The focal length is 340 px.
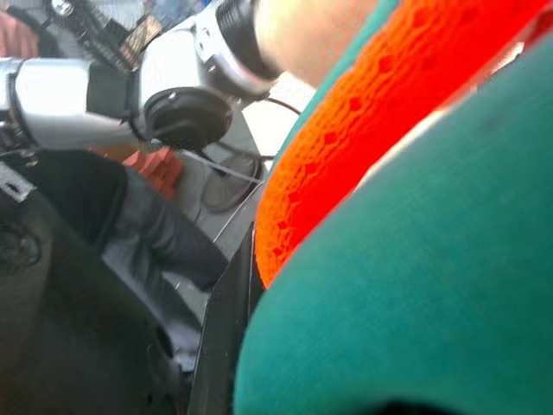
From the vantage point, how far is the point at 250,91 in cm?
23.2

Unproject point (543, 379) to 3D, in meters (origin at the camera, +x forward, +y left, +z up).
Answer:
(0.045, -0.036, -0.023)

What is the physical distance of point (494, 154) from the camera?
4.6 cm

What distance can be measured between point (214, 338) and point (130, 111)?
233mm

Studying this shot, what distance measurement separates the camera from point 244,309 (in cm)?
6.6

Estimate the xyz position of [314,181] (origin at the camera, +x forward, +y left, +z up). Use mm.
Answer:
(66, -8, 5)

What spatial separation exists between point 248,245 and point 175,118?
0.194 meters

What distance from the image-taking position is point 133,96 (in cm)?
25.2

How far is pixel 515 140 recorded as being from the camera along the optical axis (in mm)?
45

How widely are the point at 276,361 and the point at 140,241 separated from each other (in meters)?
0.756

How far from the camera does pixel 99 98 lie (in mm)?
254

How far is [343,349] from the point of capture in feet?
0.168

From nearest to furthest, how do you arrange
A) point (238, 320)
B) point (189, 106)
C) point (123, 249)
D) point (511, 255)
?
point (511, 255)
point (238, 320)
point (189, 106)
point (123, 249)

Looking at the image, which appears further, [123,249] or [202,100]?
[123,249]

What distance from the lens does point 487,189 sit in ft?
0.149

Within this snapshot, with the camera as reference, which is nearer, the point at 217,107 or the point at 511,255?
the point at 511,255

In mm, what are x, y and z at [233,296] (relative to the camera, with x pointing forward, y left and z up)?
(68, 8, -18)

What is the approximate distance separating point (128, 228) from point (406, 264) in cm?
75.9

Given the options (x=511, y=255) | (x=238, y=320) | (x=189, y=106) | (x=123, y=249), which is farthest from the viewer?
(x=123, y=249)

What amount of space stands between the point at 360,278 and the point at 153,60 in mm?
238

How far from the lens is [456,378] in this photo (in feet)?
0.156

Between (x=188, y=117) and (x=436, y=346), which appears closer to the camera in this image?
(x=436, y=346)

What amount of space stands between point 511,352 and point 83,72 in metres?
0.297
